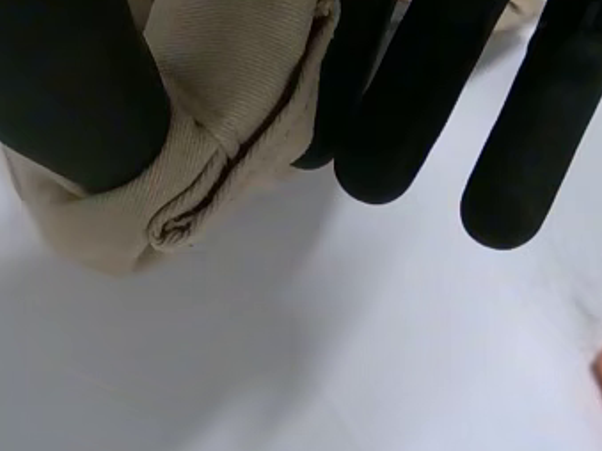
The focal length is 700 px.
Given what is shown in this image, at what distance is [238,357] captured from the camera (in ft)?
0.738

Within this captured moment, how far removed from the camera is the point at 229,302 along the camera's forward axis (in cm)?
23.1

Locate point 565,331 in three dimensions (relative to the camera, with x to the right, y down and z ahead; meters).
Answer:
(0.116, 0.046, 0.310)

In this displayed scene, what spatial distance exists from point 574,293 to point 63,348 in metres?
0.233

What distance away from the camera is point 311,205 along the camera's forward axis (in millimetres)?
263

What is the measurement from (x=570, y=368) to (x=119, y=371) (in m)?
0.196

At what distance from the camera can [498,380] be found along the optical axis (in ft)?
0.911

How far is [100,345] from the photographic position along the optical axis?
20.4cm

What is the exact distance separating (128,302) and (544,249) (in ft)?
0.667

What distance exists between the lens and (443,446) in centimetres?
25.2

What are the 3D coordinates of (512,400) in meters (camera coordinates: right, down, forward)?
(0.083, 0.069, 0.277)

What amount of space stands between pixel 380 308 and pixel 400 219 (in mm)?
42

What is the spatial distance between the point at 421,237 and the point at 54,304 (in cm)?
14.9

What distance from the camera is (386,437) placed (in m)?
0.241

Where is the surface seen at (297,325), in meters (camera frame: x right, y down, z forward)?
(-0.001, 0.034, 0.240)

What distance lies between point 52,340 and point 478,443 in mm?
158

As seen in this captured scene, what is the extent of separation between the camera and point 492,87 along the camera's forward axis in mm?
373

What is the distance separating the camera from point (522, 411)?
0.911ft
